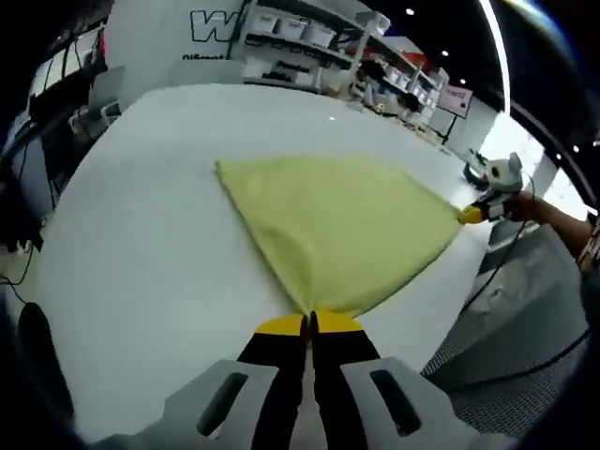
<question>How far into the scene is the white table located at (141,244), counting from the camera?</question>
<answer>~124 millimeters</answer>
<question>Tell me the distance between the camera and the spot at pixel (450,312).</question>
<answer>~156 millimeters</answer>
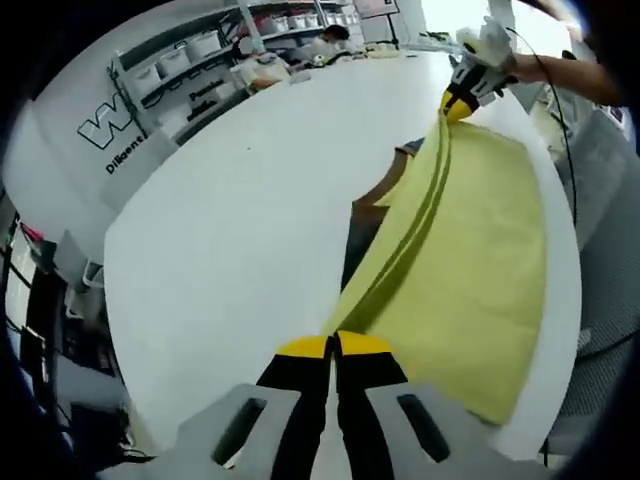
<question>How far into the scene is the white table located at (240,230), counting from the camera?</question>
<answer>~253 millimeters</answer>
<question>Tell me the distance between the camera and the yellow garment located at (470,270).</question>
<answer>~133 millimeters</answer>
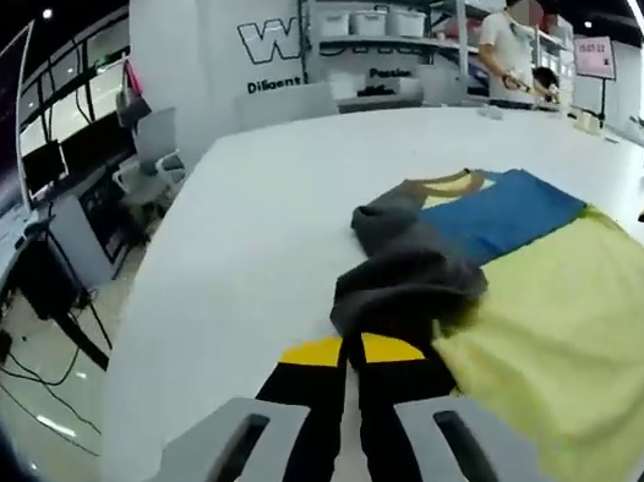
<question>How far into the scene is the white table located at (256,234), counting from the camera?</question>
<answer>~305 millimeters</answer>
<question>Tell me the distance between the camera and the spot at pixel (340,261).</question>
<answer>~246 millimeters</answer>
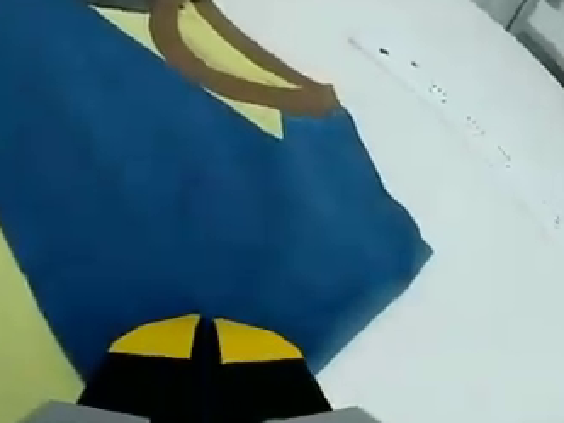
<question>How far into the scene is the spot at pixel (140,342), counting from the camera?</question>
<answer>~89 millimeters</answer>
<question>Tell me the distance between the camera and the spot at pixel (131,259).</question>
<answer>~122 millimeters</answer>
